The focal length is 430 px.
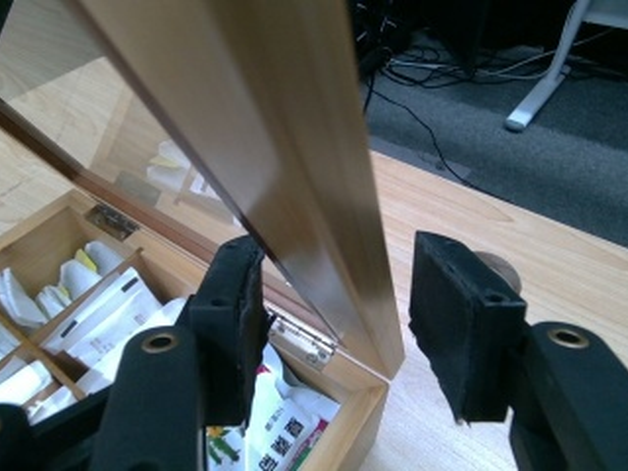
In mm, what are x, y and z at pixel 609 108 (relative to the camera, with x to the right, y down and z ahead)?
(1094, -470, 1598)

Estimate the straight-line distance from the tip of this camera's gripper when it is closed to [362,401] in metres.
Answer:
0.09

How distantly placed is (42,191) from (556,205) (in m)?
1.32

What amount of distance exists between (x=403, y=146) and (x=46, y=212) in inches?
53.24

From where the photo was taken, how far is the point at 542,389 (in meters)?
0.06

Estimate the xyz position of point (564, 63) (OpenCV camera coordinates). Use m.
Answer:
(0.984, -0.678, 1.694)

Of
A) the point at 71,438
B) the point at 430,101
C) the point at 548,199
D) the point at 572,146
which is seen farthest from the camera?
the point at 430,101

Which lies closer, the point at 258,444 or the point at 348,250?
the point at 348,250

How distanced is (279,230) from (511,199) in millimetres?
1372

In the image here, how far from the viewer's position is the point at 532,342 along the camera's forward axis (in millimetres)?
68

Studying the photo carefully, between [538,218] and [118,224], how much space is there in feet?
1.02

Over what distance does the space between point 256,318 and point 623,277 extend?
31.6 cm

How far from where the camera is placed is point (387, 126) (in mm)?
1568

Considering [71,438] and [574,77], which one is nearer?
[71,438]

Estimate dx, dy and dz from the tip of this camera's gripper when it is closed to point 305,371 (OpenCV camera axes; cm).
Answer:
(-1.0, 5.5, 8.1)

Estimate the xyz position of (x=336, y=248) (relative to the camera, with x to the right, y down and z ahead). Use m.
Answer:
(0.004, 0.002, 0.070)

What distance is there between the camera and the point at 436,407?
246 mm

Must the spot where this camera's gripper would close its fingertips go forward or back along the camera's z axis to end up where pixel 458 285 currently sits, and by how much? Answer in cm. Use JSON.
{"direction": "back", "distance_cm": 3.3}

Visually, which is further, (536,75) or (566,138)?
(536,75)

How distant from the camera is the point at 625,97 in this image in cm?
164.5

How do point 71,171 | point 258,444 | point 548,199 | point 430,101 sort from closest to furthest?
point 258,444 → point 71,171 → point 548,199 → point 430,101

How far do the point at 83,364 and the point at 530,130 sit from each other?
1644mm

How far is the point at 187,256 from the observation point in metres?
0.23

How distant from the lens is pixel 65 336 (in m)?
0.21

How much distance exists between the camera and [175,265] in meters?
0.23

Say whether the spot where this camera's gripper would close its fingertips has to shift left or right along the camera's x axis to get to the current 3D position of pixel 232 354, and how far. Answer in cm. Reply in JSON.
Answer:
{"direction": "left", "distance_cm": 2.0}

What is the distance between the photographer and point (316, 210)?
0.06 metres
